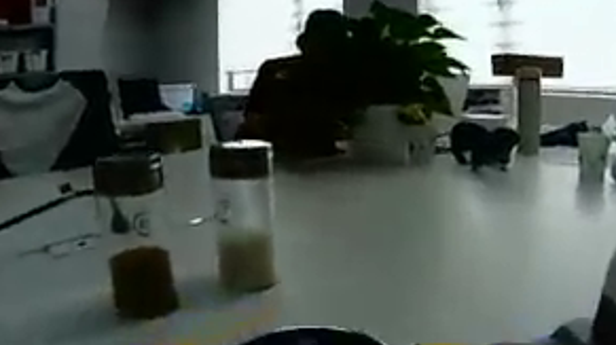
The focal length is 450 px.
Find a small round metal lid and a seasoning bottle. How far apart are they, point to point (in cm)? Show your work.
Small round metal lid: pixel (121, 172), depth: about 29.3 cm
Seasoning bottle: pixel (240, 166), depth: about 35.0 cm
Difference in the image plane: about 7.7 cm
Depth difference = 35.0 - 29.3 = 5.7 cm
Straight-line distance = sqrt(difference in the image plane^2 + depth difference^2) = sqrt(7.7^2 + 5.7^2) = 9.6 cm
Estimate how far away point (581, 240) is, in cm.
43.4
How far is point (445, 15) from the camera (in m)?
2.603
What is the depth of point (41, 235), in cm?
49.1
